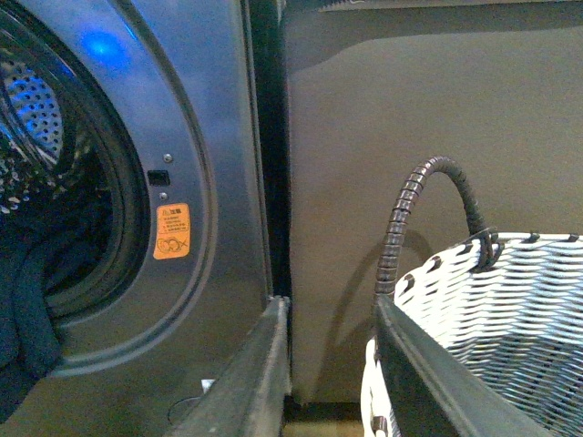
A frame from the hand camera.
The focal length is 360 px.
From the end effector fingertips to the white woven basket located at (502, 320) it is 33 cm.
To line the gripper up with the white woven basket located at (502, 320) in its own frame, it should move 20 cm right and 19 cm down.
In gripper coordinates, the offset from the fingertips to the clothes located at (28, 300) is 30 cm left, 21 cm down and 23 cm forward.
